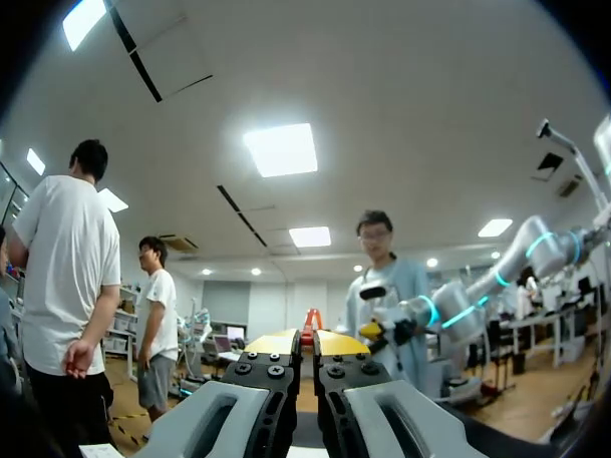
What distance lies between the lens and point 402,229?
3.180 metres

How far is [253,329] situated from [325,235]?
330.6 cm

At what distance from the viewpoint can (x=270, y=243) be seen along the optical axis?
367.1 cm

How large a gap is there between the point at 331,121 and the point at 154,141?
1750mm

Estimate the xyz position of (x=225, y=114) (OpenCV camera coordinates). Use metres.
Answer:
(-0.674, -0.968, 1.515)

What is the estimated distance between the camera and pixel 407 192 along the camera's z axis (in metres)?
2.391

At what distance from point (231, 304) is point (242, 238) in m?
2.745

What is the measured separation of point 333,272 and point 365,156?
3164 millimetres

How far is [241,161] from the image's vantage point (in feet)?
6.614

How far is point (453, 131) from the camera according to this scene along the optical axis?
1.503m

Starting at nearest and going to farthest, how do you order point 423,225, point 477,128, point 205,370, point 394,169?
1. point 477,128
2. point 394,169
3. point 423,225
4. point 205,370

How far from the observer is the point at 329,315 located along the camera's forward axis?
470.9cm

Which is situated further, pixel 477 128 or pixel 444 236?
pixel 444 236

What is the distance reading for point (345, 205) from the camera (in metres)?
2.700

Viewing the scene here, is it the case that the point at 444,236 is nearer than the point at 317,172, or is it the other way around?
the point at 317,172

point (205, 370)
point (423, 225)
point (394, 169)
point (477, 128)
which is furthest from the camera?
point (205, 370)

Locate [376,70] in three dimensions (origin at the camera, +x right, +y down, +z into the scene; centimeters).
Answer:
(50.4, -115.9, 116.2)

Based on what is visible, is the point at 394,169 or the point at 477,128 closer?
the point at 477,128

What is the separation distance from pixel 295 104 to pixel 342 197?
134.7 centimetres

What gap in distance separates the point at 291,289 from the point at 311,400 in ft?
9.870

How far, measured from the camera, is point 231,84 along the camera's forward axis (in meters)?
1.268

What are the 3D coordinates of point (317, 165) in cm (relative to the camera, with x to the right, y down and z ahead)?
(12.0, -64.3, 209.6)

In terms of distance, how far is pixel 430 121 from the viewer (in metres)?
1.478
